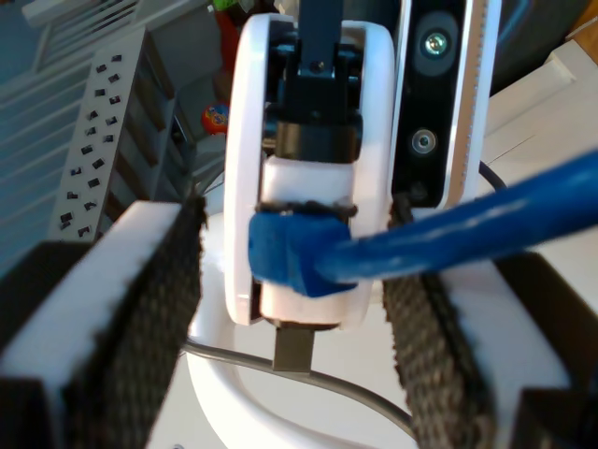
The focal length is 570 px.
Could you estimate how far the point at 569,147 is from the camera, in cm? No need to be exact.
177 cm

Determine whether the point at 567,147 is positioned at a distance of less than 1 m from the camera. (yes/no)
No

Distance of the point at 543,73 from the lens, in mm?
1900 mm

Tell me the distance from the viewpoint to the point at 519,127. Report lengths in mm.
1801 mm

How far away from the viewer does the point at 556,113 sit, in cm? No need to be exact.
183 cm

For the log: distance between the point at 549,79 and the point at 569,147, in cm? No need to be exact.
27 cm

